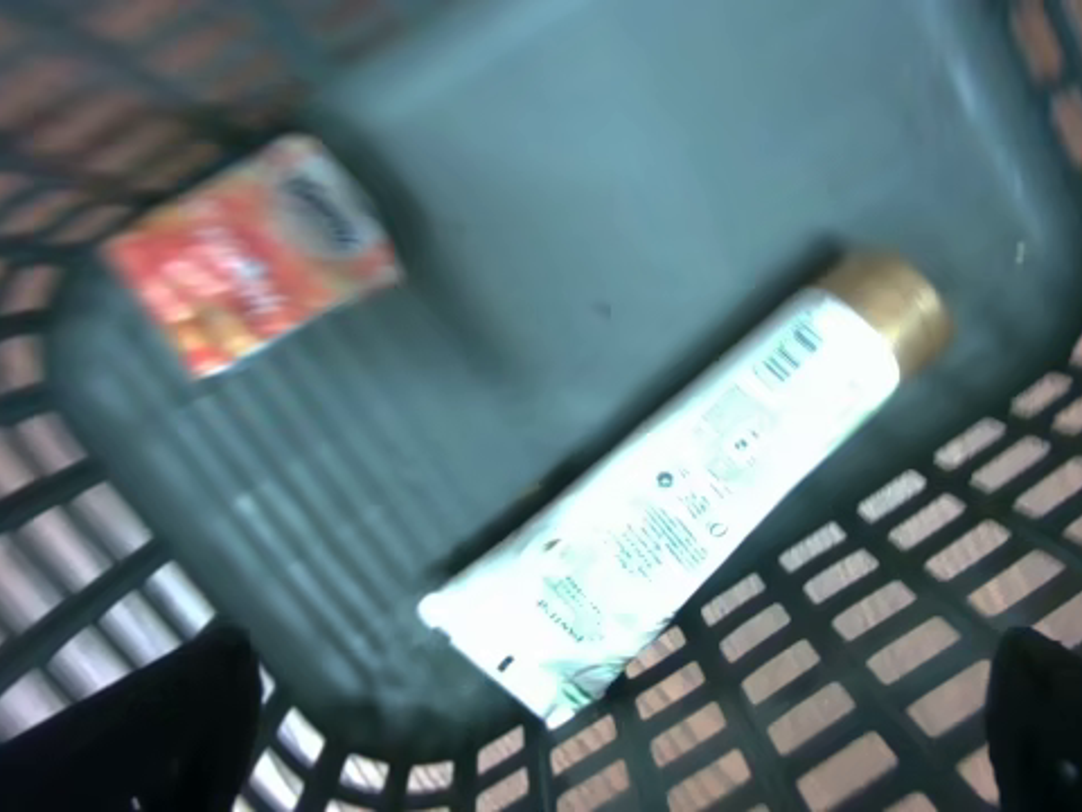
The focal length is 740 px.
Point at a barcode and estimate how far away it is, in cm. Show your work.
Location: (799, 346)
Opposite edges: (766, 378), (815, 329)
Size in the image = √((815 − 766)² + (378 − 329)²) = 69 px
Physical size ≈ 2.4 cm
Depth = focal length × physical size ÷ size in the image = 740 × 2.4 ÷ 69 = 25.7 cm
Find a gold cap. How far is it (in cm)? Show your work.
Location: (873, 280)
Opposite edges: (847, 256), (939, 353)
Size in the image = √((939 − 847)² + (353 − 256)²) = 134 px
Physical size ≈ 4.7 cm
Depth = focal length × physical size ÷ size in the image = 740 × 4.7 ÷ 134 = 26.0 cm
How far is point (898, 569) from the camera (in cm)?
24.6
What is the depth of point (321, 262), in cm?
23.9
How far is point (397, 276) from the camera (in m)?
0.268
